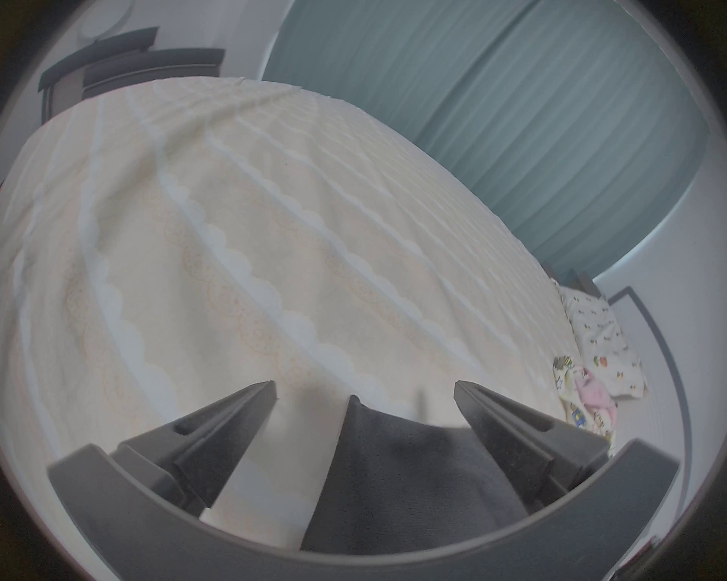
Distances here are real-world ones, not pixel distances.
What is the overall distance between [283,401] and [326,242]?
117mm

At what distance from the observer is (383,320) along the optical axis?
140 mm

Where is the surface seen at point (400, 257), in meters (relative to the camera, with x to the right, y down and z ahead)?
(0.037, -0.034, 0.193)

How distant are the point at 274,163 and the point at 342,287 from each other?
0.166 metres

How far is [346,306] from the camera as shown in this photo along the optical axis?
5.18 inches

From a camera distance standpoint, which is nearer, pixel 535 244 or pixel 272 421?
pixel 272 421

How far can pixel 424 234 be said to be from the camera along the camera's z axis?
0.252m

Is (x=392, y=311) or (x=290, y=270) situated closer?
(x=290, y=270)

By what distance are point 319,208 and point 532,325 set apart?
0.421m

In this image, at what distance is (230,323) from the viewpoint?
3.54 inches

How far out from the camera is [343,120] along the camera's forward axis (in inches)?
18.36

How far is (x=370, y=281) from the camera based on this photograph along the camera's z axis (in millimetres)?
155

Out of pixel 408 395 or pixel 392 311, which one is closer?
pixel 408 395

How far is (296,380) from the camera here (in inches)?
3.64

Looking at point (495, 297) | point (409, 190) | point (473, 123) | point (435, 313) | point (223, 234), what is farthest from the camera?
point (473, 123)

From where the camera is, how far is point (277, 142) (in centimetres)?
21.2

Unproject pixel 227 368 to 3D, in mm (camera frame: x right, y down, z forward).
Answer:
(-65, 37, 79)

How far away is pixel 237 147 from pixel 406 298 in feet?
0.819

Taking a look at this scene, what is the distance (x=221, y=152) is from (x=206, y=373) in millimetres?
217

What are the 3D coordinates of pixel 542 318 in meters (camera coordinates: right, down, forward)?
(0.452, 0.070, 0.384)

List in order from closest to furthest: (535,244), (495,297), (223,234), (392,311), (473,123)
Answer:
(223,234), (392,311), (495,297), (473,123), (535,244)

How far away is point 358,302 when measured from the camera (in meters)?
0.138

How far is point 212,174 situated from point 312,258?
0.128 m
